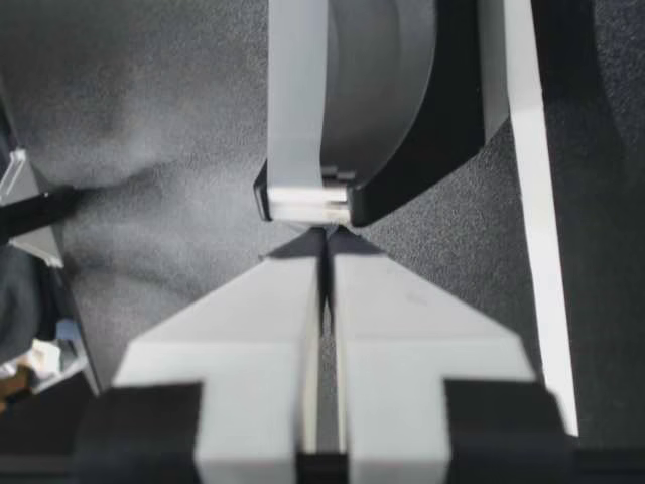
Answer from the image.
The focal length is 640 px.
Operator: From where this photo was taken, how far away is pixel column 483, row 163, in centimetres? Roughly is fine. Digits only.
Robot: 20
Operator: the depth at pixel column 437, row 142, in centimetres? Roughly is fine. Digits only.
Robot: 15
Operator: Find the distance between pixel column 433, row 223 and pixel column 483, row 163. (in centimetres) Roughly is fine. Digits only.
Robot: 3
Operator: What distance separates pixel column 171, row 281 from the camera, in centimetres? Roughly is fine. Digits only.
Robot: 33
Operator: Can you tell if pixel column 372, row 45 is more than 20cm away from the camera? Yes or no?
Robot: No.
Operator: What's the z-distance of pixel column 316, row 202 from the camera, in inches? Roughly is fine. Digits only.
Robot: 6
